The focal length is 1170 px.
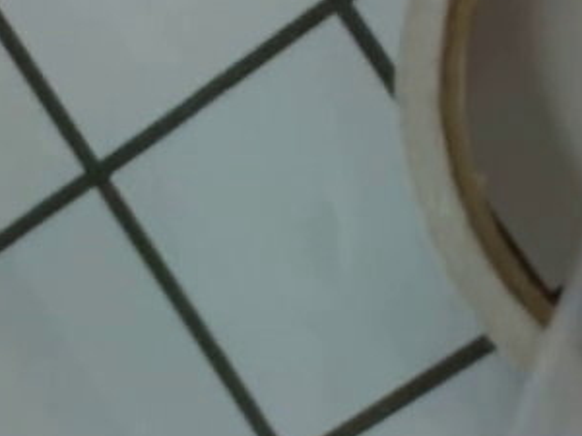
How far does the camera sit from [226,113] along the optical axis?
166mm

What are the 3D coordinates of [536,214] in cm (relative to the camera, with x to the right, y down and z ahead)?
(3.2, 0.0, 15.9)

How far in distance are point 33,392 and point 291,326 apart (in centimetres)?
3.9

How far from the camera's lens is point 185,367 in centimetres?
16.5

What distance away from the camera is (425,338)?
16.1 centimetres

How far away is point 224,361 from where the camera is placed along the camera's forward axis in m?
0.165

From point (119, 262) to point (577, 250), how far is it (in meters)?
0.062

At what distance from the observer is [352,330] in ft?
0.533

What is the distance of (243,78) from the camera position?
0.166m

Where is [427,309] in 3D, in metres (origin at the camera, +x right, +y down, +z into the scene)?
(0.019, 0.012, 0.161)

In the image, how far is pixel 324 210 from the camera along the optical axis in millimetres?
164

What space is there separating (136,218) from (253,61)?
28 millimetres

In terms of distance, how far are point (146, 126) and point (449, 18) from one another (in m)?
0.048

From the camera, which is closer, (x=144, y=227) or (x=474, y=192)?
(x=474, y=192)

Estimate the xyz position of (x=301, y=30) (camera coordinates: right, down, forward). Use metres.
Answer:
(0.001, -0.026, 0.165)

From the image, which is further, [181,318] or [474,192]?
[181,318]

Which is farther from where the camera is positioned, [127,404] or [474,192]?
[127,404]

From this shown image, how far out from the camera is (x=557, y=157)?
6.27 inches

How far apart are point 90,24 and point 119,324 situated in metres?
0.044

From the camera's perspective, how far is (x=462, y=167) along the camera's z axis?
0.142 meters
